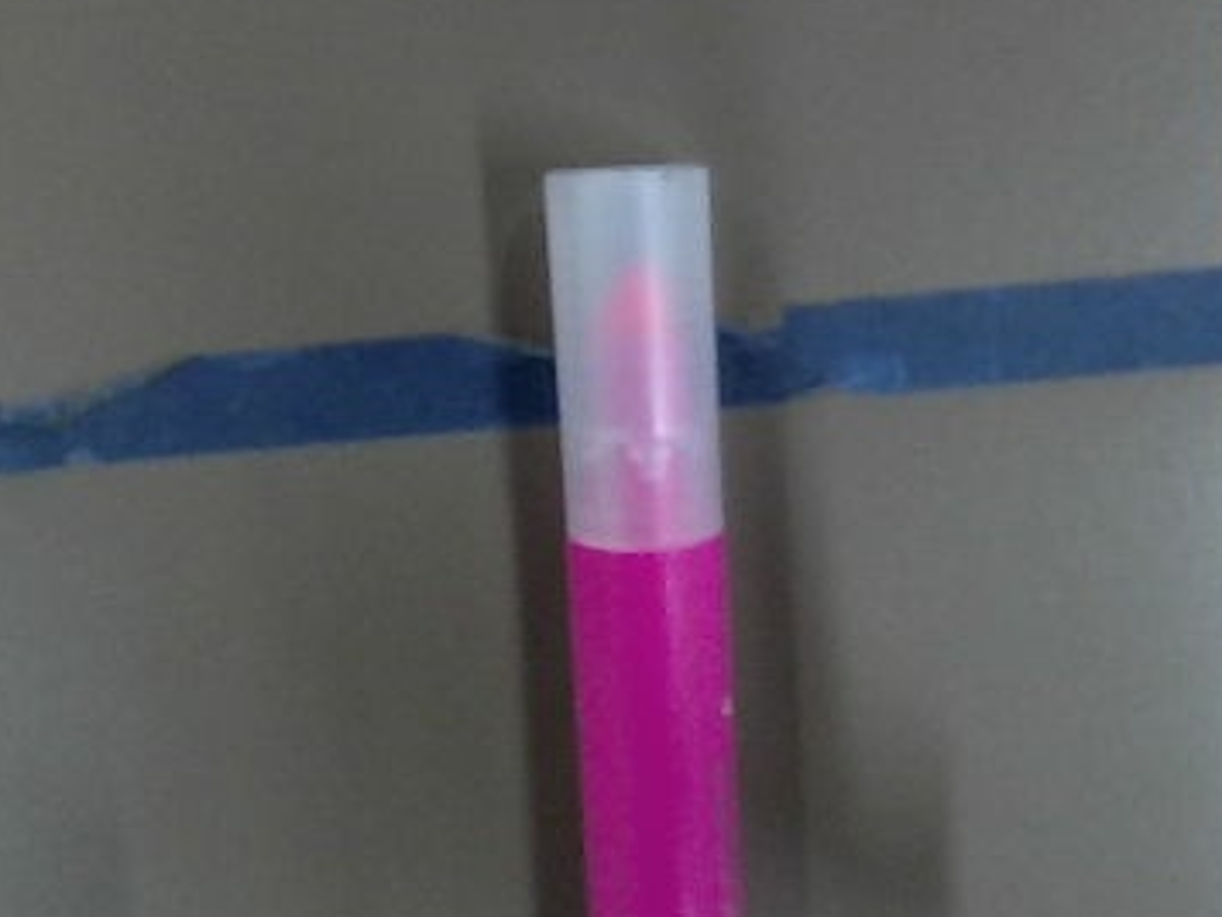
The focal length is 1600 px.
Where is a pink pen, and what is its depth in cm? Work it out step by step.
Location: (629, 228)
Endpoints: (581, 777), (731, 768)
Size in pixels = sqrt((731 - 581)^2 + (777 - 768)^2) = 150 px
Actual size ≈ 1.5 cm
Depth = focal length * actual size / size in pixels = 1600 * 1.5 / 150 = 16.0 cm
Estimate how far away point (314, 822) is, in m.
0.17
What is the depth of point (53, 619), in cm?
16.2
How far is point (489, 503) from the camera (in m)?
0.16
